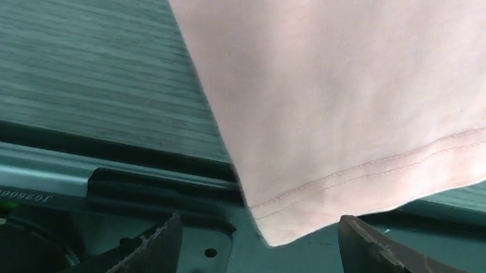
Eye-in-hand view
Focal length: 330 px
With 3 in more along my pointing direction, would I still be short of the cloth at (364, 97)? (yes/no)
No
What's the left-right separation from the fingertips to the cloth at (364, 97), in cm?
Maybe 4.3 cm to the right.
